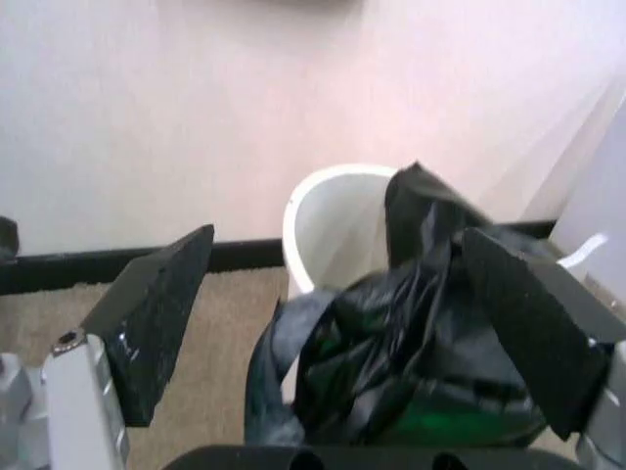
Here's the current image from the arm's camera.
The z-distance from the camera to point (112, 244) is 547 mm.
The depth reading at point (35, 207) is 479 mm.
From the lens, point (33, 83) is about 410 mm away.
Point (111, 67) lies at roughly 430 mm from the camera.
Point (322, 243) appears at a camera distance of 388 mm.
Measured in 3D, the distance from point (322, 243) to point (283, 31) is 266 mm.
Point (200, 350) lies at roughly 520 mm from the camera.
